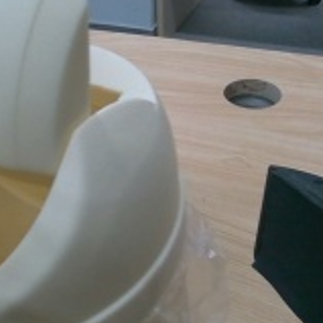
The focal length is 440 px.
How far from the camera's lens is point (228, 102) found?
422 millimetres

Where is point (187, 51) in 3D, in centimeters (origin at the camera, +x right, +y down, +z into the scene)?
(2.6, -11.8, 49.5)

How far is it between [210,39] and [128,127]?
1627mm

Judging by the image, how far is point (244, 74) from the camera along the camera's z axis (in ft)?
1.50

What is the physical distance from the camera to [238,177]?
350mm

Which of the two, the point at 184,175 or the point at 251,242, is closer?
the point at 251,242

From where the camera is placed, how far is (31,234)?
0.337 ft

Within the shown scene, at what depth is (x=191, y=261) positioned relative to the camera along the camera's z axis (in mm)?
178

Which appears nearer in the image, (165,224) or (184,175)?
(165,224)

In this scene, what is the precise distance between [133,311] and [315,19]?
5.939ft

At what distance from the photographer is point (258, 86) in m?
0.44

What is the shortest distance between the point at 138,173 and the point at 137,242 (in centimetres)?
1.8

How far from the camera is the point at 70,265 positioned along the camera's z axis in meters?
0.10

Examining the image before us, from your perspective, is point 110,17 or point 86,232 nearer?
point 86,232

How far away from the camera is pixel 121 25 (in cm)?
167.2

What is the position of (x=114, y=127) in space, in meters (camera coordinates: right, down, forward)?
(-0.012, -0.009, 0.113)

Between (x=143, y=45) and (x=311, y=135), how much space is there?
21.6cm
